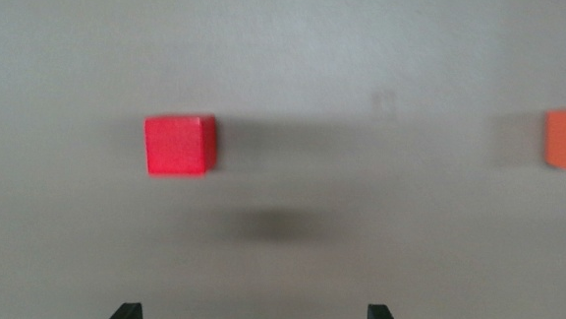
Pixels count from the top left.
Operator: How far apart are the jaw tips and the deep red block at column 180, row 140?
Robot: 19 centimetres
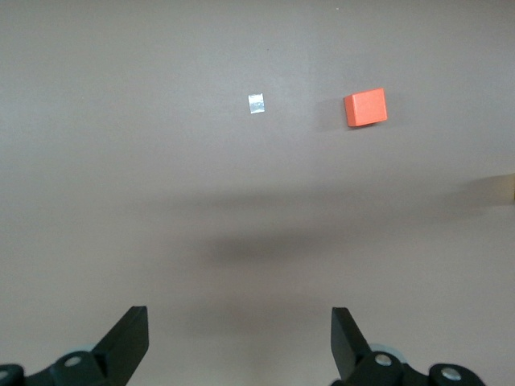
Operator: How far apart are the jaw tips and the orange cube?
Robot: 41 centimetres
